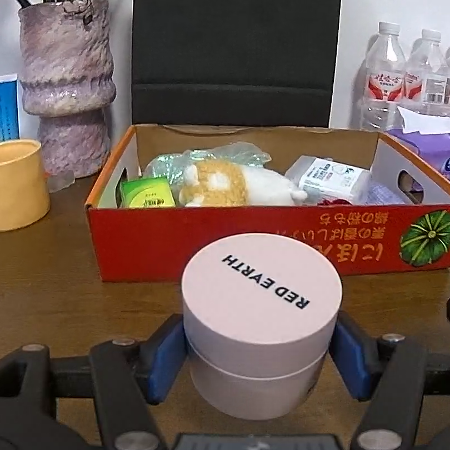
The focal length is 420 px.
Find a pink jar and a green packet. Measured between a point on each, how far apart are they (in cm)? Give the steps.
Pink jar: at (261, 319), depth ≈ 12.2 cm
Green packet: at (147, 195), depth ≈ 40.1 cm
Difference across the image ≈ 12.4 cm
Depth difference = 40.1 - 12.2 = 27.9 cm
Total distance = √(difference across the image² + depth difference²) = √(12.4² + 27.9²) = 30.5 cm
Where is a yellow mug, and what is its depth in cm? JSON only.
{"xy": [5, 185], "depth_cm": 37.6}
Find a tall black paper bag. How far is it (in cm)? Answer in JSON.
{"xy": [239, 30], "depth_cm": 46.5}
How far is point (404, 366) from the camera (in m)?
0.088
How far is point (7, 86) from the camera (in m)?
0.474
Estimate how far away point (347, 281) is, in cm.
35.3
